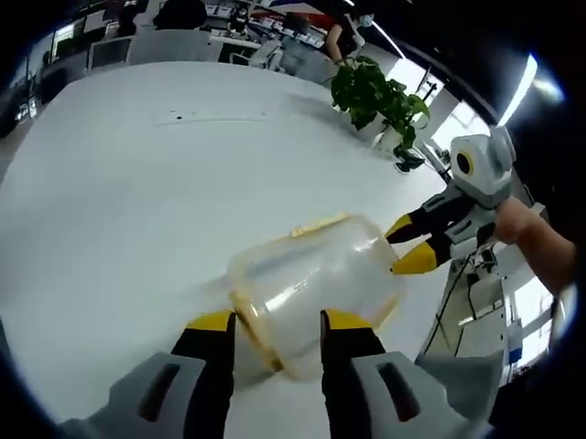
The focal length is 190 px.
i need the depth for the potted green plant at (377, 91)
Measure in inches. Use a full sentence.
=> The depth of the potted green plant at (377, 91) is 17.0in.
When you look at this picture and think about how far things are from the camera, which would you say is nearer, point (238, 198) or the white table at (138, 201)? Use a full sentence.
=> Of point (238, 198) and the white table at (138, 201), the shallower in depth is the white table at (138, 201).
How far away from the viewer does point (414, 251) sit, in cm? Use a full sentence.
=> Point (414, 251) is at a depth of 16.2cm.
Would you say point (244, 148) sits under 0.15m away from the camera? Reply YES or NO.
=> NO
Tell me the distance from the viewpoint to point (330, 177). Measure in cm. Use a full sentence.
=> Looking through the camera, point (330, 177) is about 36.7cm away.
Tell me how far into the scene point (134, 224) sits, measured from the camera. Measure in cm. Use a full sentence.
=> Point (134, 224) is at a depth of 16.7cm.
